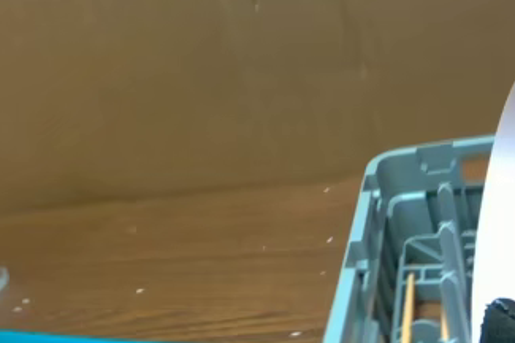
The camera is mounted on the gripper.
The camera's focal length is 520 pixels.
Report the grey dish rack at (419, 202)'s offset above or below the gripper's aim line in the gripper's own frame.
down 16.8cm
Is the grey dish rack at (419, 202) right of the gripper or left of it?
right
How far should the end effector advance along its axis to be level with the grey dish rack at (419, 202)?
about 31.5cm
